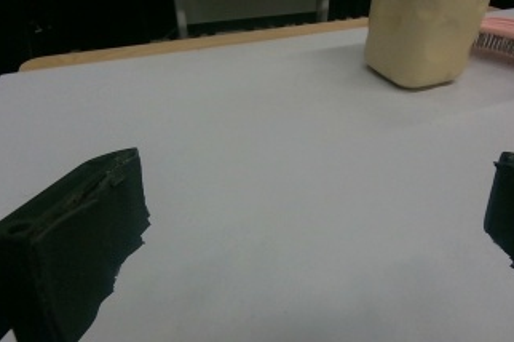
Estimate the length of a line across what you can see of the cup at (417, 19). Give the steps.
Real size ≈ 10.0 cm
Opposite edges: (369, 13), (480, 27)
Size in the image = √((480 - 369)² + (27 - 13)²) = 112 px
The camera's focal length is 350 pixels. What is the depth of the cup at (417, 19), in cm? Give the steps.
Depth = focal length · real size / size in the image = 350 · 10.0 / 112 = 31.2 cm
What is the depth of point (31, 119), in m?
0.281
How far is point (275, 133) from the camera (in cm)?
27.3
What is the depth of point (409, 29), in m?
0.301
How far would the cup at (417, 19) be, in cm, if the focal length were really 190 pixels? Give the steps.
Depth = focal length · real size / size in the image = 190 · 10.0 / 112 = 17.0 cm
